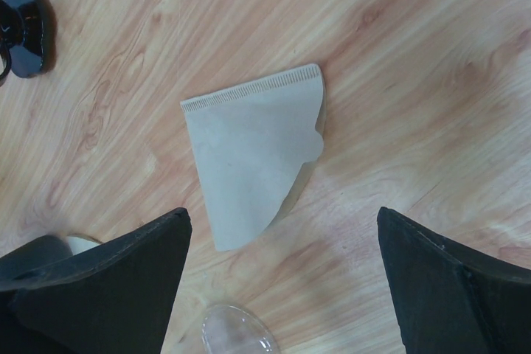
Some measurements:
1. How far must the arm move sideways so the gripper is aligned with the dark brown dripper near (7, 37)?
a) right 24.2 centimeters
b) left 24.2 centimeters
b)
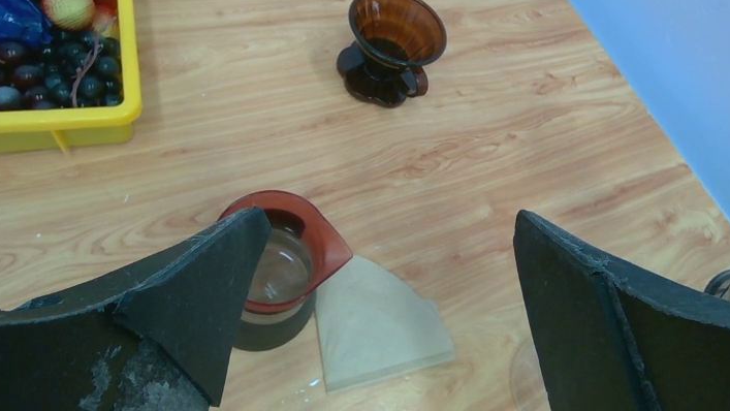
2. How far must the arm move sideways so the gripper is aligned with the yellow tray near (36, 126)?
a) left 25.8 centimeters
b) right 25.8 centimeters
a)
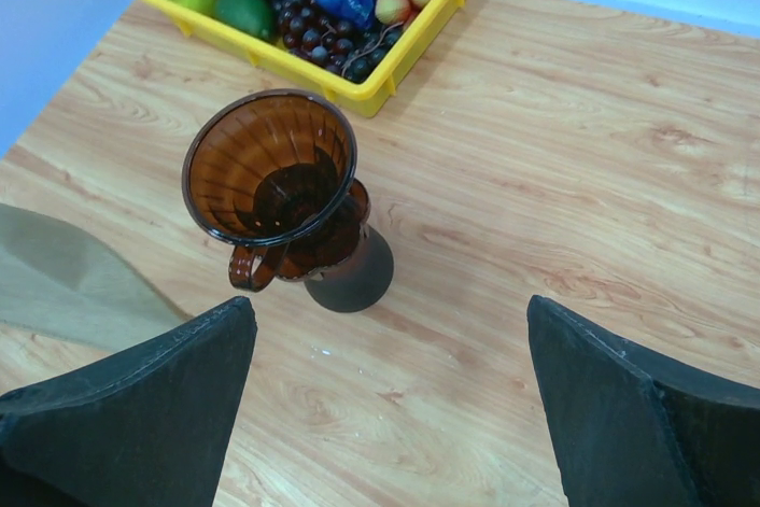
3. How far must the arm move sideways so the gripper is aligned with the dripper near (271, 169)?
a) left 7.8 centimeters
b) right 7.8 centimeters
a)
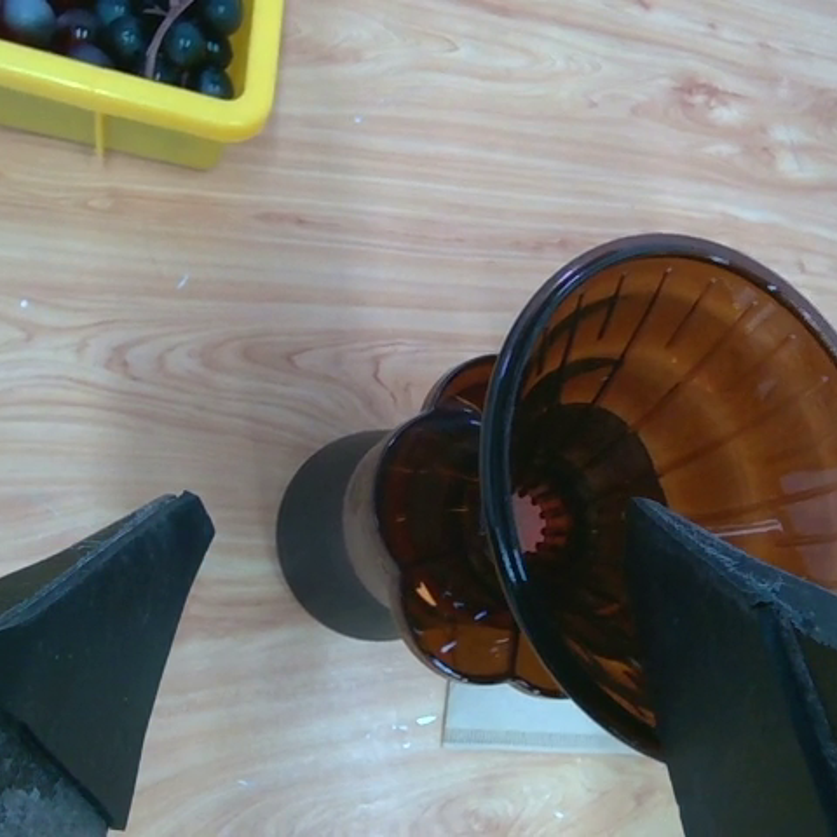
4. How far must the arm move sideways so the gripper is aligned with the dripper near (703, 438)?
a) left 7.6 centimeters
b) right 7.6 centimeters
b)
